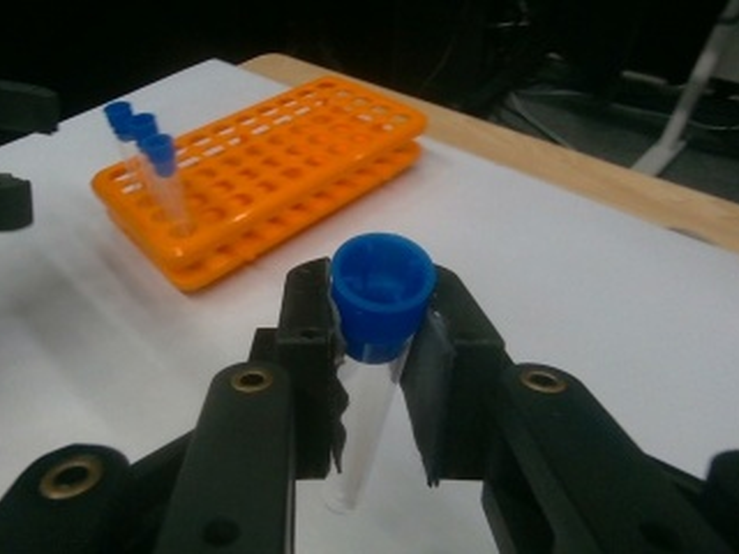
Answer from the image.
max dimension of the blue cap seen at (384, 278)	2.3 centimeters
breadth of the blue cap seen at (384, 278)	1.6 centimeters
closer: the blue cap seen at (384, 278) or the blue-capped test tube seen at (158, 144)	the blue cap
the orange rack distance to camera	37.0 centimeters
